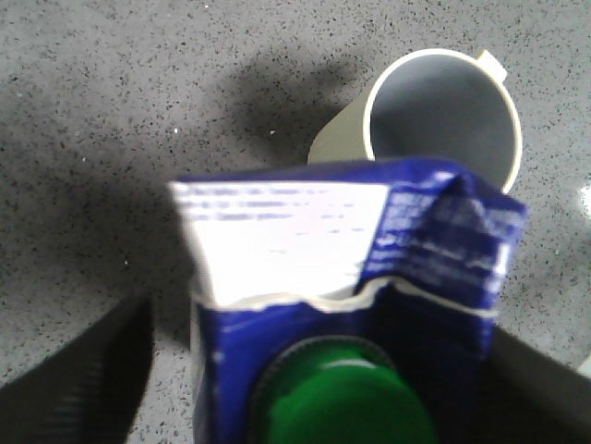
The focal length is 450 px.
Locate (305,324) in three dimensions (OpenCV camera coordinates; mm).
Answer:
(2, 23, 85)

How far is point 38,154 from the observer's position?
265 millimetres

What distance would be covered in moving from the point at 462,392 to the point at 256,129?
24.0 centimetres

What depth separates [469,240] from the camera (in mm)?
83

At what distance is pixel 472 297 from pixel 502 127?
163mm

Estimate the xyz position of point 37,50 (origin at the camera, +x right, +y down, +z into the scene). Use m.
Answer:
(-0.154, -0.090, 0.272)

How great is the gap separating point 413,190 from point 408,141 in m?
0.214

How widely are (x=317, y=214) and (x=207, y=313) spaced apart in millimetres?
26

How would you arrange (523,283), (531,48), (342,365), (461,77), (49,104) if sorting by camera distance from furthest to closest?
(531,48), (523,283), (49,104), (461,77), (342,365)

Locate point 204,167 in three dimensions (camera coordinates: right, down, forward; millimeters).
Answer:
(-58, -21, 288)

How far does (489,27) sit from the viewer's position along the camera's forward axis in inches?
13.44

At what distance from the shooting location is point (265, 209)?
0.076m

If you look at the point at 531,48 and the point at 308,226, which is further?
the point at 531,48

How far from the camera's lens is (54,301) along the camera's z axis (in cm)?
25.7

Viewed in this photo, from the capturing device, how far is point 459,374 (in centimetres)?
8.2

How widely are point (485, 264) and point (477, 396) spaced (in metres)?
0.023

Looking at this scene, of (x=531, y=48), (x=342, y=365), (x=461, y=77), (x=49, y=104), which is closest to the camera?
(x=342, y=365)

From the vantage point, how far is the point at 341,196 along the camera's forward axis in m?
0.080

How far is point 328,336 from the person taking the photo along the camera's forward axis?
8.7 centimetres

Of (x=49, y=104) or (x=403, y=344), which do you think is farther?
(x=49, y=104)

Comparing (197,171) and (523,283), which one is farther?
(523,283)

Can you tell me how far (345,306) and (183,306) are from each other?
0.206m

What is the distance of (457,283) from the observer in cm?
8.4
